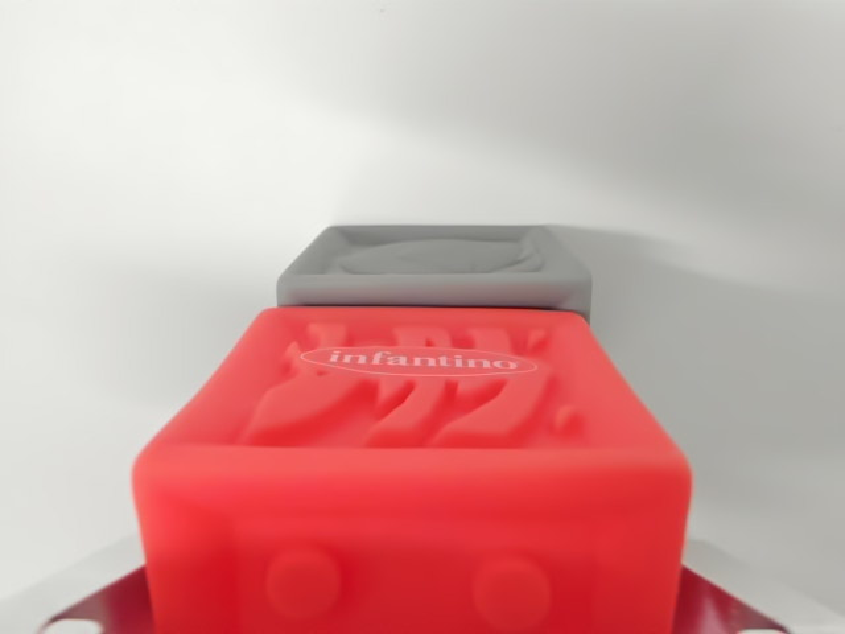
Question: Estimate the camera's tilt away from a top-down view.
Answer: 17°

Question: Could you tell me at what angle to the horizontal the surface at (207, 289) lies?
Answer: 0°

